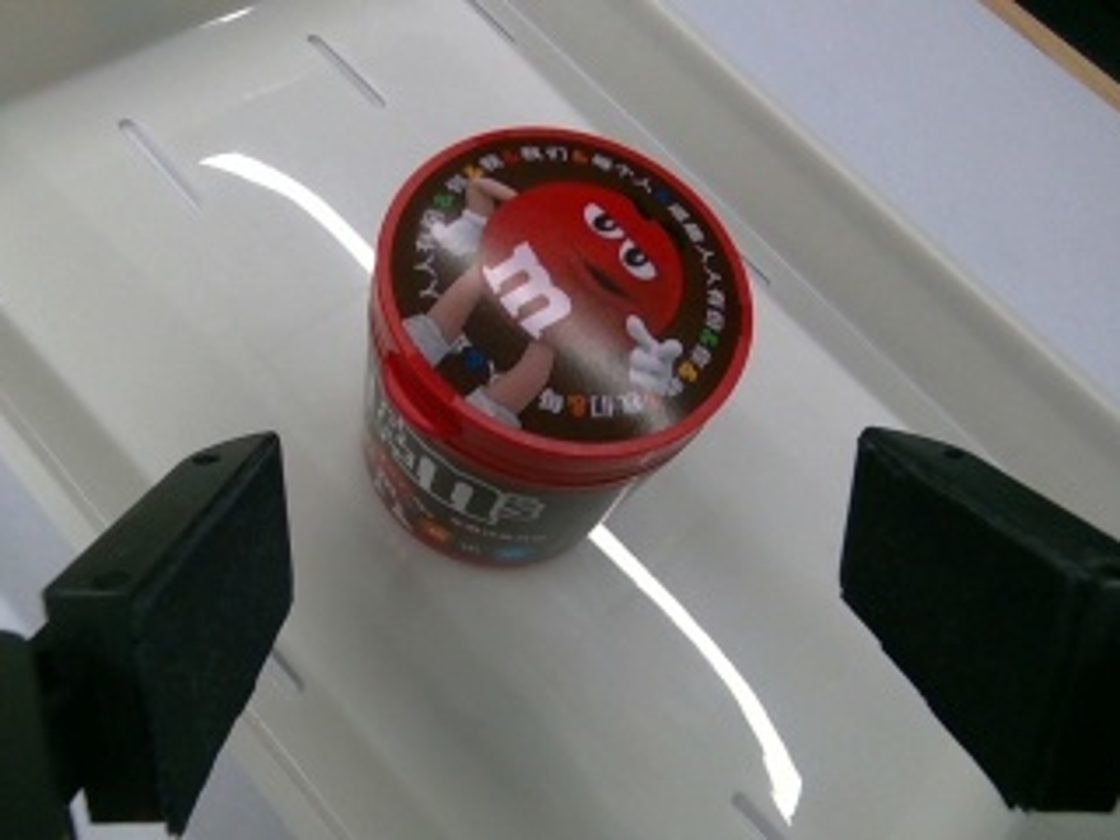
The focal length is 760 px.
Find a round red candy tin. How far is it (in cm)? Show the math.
Location: (561, 295)
Endpoints: (374, 339), (748, 356)
Size in the image = sqrt((748 - 374)^2 + (356 - 339)^2) = 374 px
True size ≈ 6.2 cm
Distance = focal length * true size / size in the image = 760 * 6.2 / 374 = 12.6 cm
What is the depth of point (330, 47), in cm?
23.6
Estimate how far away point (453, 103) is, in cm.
23.6
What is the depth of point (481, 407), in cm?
11.4
